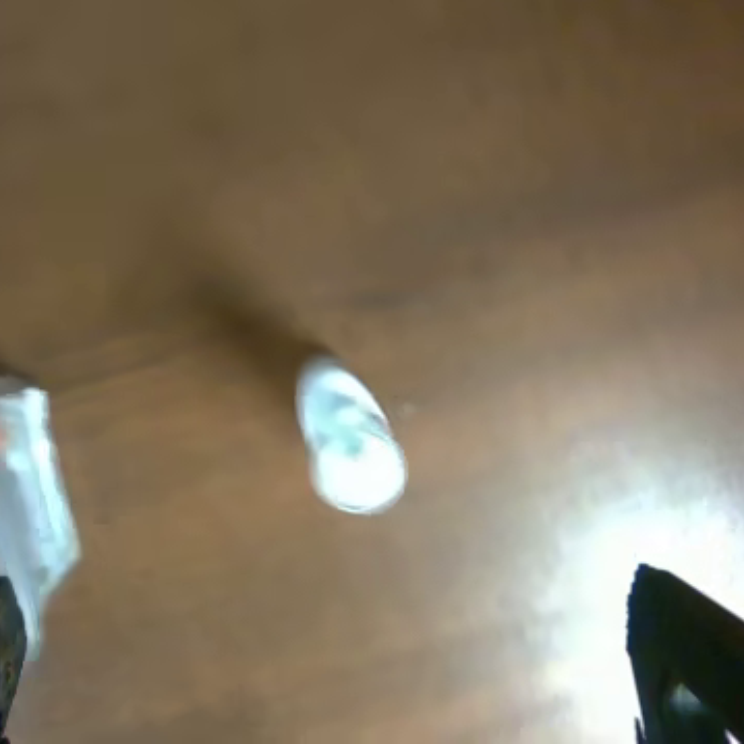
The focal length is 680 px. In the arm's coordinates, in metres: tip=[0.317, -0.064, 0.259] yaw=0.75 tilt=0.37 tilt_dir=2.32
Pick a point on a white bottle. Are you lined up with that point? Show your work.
White bottle: at (349, 438)
Where the gripper would land: (301, 432)
Offset right in the picture: about 0.017 m
Offset up in the picture: about 0.003 m
Picture right, in the arm's axes = (cos(yaw), sin(yaw)) = (cos(0.75), sin(0.75)) = (0.732, 0.682)
Picture up, in the arm's axes = (-sin(yaw), cos(yaw)) = (-0.682, 0.732)
Move = offset right * picture right + offset up * picture up = 0.017 * (0.732, 0.682) + 0.003 * (-0.682, 0.732) = (0.010, 0.014) m
New position = tip + move = (0.317, -0.064) + (0.010, 0.014) = (0.327, -0.050) m
Length of the move = sqrt(0.010^2 + 0.014^2) = 0.017 m
Lined up (within 0.02 m)? 0.017 < 0.02, so yes
